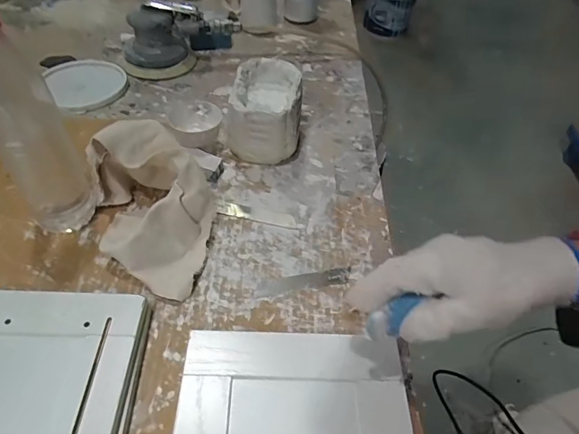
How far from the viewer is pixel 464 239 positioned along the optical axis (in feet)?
1.055

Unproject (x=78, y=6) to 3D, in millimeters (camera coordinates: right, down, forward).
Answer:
(-400, -400, 816)

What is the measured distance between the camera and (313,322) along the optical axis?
39.3 centimetres

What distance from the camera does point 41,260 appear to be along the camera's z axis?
42.1 centimetres

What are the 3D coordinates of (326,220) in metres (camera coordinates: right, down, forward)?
(0.041, 0.003, 0.476)

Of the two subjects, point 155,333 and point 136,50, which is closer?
point 155,333

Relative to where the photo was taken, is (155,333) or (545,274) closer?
(545,274)

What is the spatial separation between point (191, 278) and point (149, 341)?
0.066 meters

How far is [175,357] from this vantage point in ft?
1.194

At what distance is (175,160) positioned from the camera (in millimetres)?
410

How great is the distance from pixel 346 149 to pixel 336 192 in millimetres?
88

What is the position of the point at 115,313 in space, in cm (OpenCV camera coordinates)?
(-14.6, 8.1, 36.0)

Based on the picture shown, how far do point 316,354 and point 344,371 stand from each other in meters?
0.026

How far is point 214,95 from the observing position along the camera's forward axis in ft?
2.099

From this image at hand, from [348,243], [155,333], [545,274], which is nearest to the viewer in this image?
[545,274]

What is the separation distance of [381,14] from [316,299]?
2562mm

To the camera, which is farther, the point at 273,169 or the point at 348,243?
the point at 273,169

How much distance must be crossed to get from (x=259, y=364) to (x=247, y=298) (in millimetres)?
73

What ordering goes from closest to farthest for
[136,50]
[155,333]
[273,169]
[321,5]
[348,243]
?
[155,333]
[348,243]
[273,169]
[136,50]
[321,5]

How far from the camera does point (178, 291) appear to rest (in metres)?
0.397

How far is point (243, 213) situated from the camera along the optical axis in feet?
1.557

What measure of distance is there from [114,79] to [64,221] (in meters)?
0.283

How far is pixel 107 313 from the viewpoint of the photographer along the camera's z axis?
360mm
